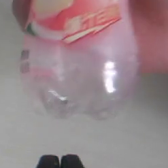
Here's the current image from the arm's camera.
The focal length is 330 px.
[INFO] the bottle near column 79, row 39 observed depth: 0.158 m
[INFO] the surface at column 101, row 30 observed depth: 0.161 m
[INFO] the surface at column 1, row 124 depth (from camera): 0.301 m
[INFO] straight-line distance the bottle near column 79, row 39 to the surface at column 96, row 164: 0.175 m
